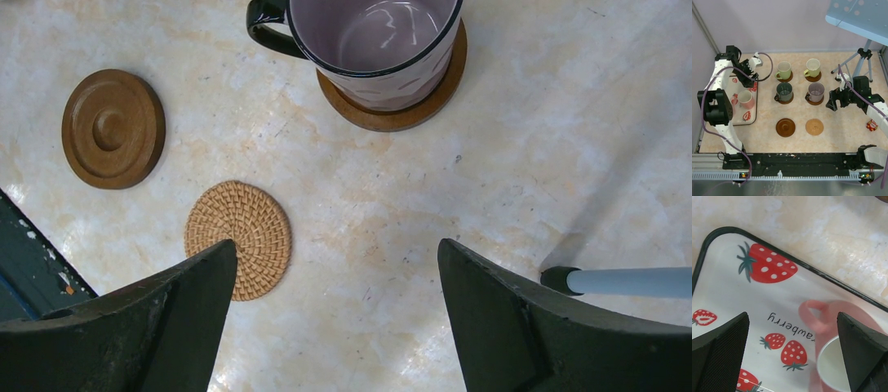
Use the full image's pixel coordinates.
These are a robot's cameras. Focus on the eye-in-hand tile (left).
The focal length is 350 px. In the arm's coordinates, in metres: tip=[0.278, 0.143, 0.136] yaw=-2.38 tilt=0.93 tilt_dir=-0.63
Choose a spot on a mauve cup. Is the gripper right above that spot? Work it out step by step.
Mauve cup: pixel (375, 49)
Where the gripper would land: (377, 231)
Error right in the picture ≈ 0.002 m
Error up in the picture ≈ 0.134 m
Picture right, in the arm's axes = (cos(yaw), sin(yaw)) = (cos(-2.38), sin(-2.38)) = (-0.724, -0.690)
Picture up, in the arm's axes = (-sin(yaw), cos(yaw)) = (0.690, -0.724)
Move = error right · picture right + error up · picture up = 0.002 · (-0.724, -0.690) + 0.134 · (0.690, -0.724) = (0.091, -0.098) m
New position = tip + move = (0.278, 0.143) + (0.091, -0.098) = (0.369, 0.045) m
Distance to move = √(0.091² + (-0.098)²) = 0.134 m
Lined up (within 0.02 m)? 0.134 ≥ 0.02, so no
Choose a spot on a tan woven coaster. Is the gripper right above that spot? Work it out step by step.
Tan woven coaster: pixel (238, 229)
Where the gripper would land: (377, 231)
Error right in the picture ≈ -0.115 m
Error up in the picture ≈ 0.001 m
Picture right, in the arm's axes = (cos(yaw), sin(yaw)) = (cos(-2.38), sin(-2.38)) = (-0.724, -0.690)
Picture up, in the arm's axes = (-sin(yaw), cos(yaw)) = (0.690, -0.724)
Move = error right · picture right + error up · picture up = -0.115 · (-0.724, -0.690) + 0.001 · (0.690, -0.724) = (0.084, 0.079) m
New position = tip + move = (0.278, 0.143) + (0.084, 0.079) = (0.362, 0.222) m
Distance to move = √(0.084² + 0.079²) = 0.115 m
Lined up (within 0.02 m)? 0.115 ≥ 0.02, so no
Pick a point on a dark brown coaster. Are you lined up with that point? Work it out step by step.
Dark brown coaster: pixel (113, 128)
Where the gripper would land: (377, 231)
Error right in the picture ≈ -0.245 m
Error up in the picture ≈ 0.091 m
Picture right, in the arm's axes = (cos(yaw), sin(yaw)) = (cos(-2.38), sin(-2.38)) = (-0.724, -0.690)
Picture up, in the arm's axes = (-sin(yaw), cos(yaw)) = (0.690, -0.724)
Move = error right · picture right + error up · picture up = -0.245 · (-0.724, -0.690) + 0.091 · (0.690, -0.724) = (0.240, 0.103) m
New position = tip + move = (0.278, 0.143) + (0.240, 0.103) = (0.518, 0.246) m
Distance to move = √(0.240² + 0.103²) = 0.261 m
Lined up (within 0.02 m)? 0.261 ≥ 0.02, so no
